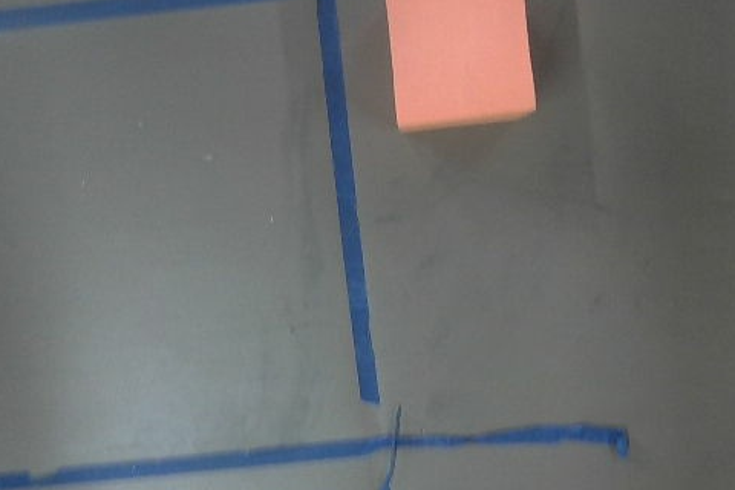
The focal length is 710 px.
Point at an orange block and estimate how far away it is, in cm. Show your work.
Location: (457, 16)
Opposite edges: (391, 49), (527, 36)
Size in the image = √((527 − 391)² + (49 − 36)²) = 137 px
Actual size ≈ 5.8 cm
Distance from the camera = focal length × actual size ÷ size in the image = 710 × 5.8 ÷ 137 = 30.1 cm
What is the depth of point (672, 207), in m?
0.37
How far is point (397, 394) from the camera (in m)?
0.39
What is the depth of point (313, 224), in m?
0.37
